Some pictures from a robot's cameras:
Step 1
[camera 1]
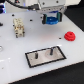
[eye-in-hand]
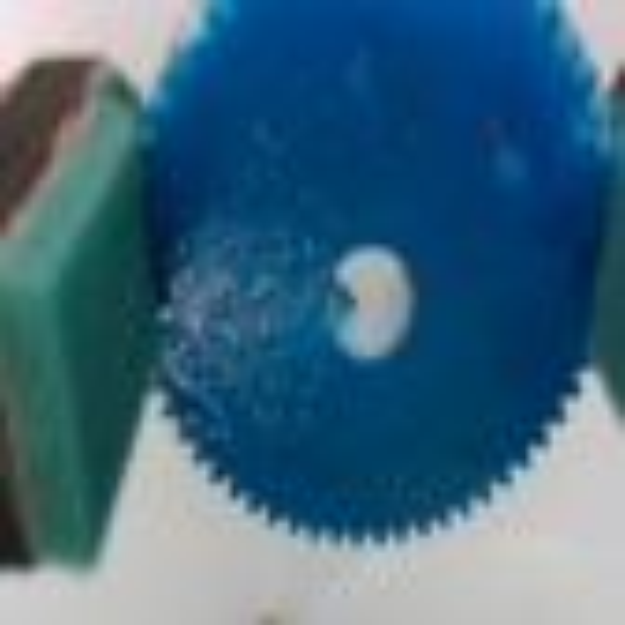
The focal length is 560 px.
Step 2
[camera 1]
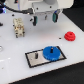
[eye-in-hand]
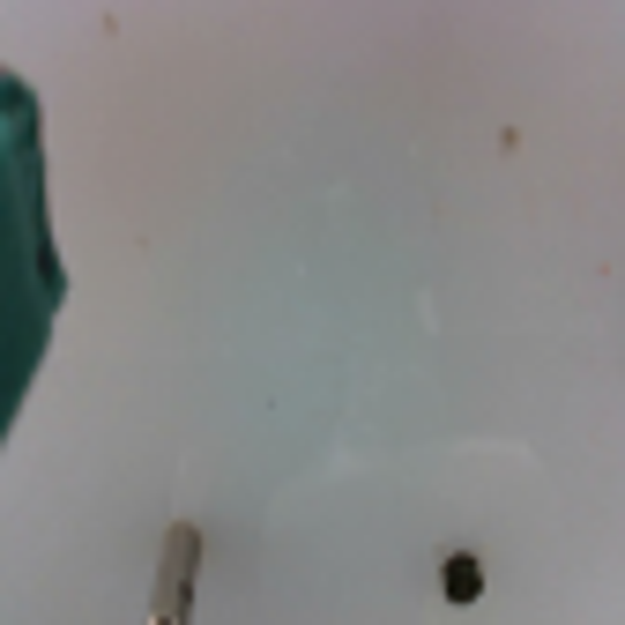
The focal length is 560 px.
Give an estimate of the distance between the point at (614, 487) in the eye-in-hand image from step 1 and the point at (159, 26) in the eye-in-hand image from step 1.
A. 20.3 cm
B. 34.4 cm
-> B
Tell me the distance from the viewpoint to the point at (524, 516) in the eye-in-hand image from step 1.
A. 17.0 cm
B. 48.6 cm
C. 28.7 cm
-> C
